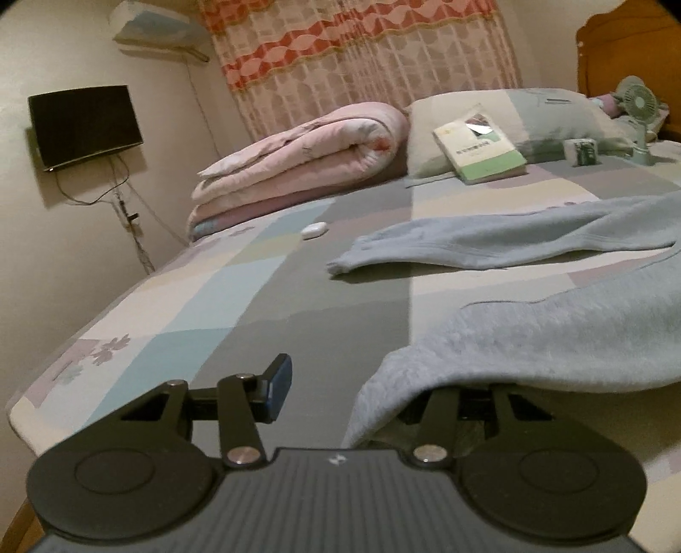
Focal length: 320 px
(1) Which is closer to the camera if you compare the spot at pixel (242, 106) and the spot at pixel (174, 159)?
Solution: The spot at pixel (174, 159).
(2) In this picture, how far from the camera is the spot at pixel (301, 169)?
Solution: 102 cm.
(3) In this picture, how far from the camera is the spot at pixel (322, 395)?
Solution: 25 cm.
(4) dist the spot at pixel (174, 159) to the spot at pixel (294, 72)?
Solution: 117 cm.
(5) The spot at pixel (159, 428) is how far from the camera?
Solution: 6 cm.
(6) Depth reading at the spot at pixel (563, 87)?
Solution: 154 cm.
